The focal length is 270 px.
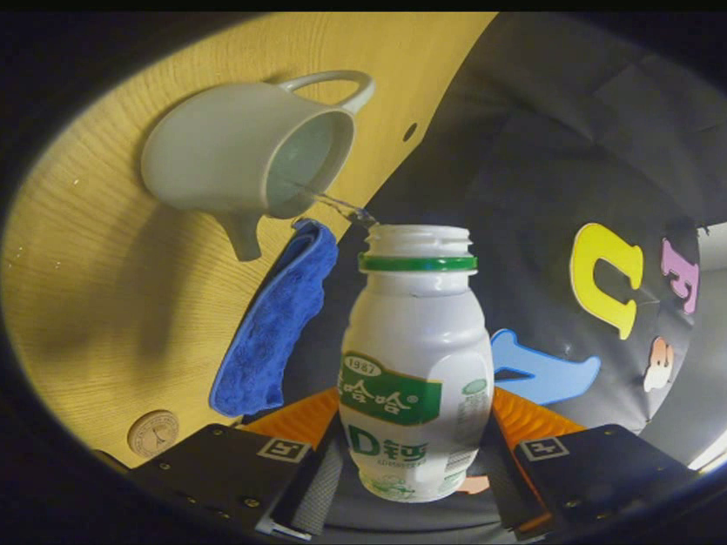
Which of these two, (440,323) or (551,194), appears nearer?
(440,323)

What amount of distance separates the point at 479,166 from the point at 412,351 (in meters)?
0.486

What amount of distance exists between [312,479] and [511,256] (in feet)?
1.715

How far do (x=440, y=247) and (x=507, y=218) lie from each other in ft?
1.499

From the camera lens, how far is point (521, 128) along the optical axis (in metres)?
0.372

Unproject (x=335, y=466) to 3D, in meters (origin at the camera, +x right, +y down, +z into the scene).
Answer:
(-0.016, 0.091, 0.081)

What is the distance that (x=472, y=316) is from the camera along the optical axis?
0.083 metres

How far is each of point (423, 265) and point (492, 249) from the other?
45.5cm

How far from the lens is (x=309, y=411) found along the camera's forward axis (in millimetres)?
102

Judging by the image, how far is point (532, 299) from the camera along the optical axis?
43.9cm

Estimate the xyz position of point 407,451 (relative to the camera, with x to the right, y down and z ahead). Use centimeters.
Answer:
(1.4, 7.6, 7.6)

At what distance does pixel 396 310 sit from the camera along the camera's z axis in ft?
0.267

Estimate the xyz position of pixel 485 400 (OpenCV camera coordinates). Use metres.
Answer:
(0.046, 0.055, 0.082)

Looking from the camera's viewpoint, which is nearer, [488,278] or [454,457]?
[454,457]

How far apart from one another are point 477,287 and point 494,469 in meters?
0.455

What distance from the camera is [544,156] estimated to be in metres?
0.379

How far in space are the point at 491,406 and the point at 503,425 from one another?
0.064 ft

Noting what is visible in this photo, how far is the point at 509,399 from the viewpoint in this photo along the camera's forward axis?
9.8 centimetres

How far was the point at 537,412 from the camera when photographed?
0.080m

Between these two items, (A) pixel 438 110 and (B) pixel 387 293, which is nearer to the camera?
(B) pixel 387 293

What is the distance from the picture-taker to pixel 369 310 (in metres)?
0.087
